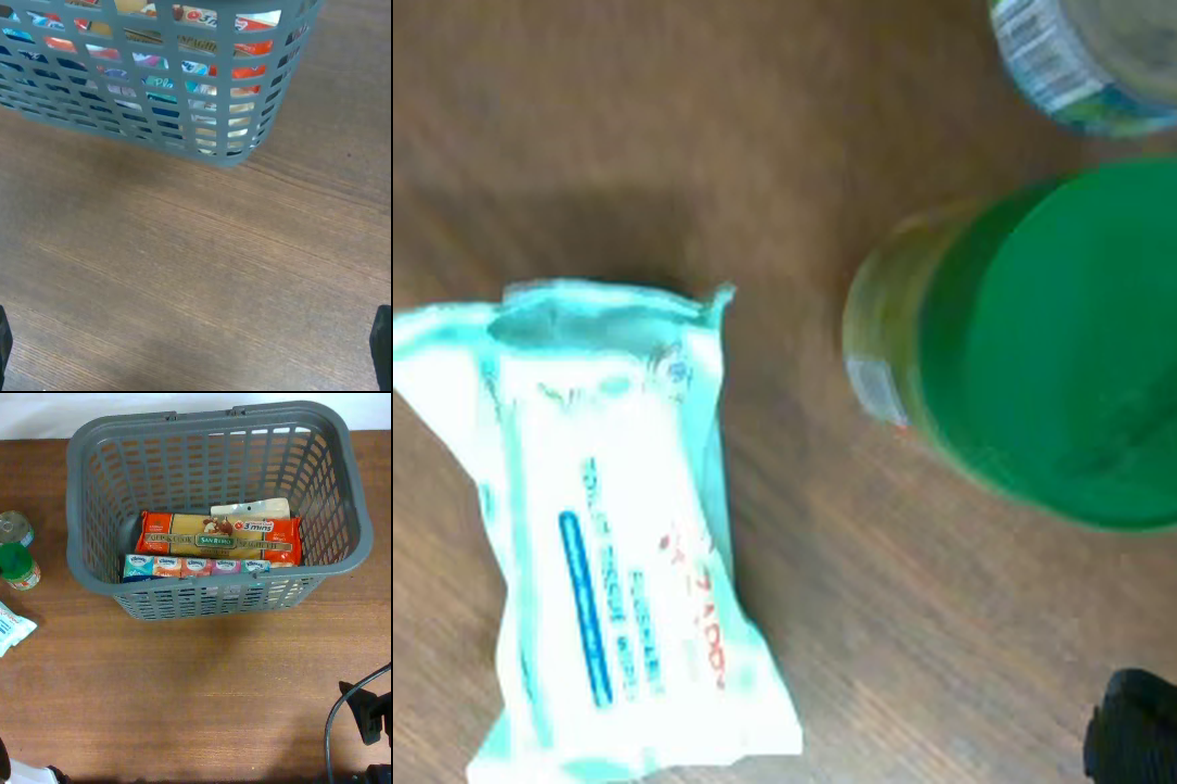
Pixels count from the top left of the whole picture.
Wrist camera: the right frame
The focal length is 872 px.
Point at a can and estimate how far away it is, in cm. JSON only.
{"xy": [1167, 14], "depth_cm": 19.5}
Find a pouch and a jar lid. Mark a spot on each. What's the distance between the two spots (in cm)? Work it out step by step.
Pouch: at (611, 536), depth ≈ 20.2 cm
Jar lid: at (1127, 335), depth ≈ 15.2 cm
Difference across the image ≈ 10.3 cm
Depth difference = 20.2 - 15.2 = 5.0 cm
Straight-line distance = sqrt(difference across the image^2 + depth difference^2) = sqrt(10.3^2 + 5.0^2) = 11.4 cm
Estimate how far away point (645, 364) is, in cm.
19.8
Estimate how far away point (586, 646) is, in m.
0.206
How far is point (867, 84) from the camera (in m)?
0.224
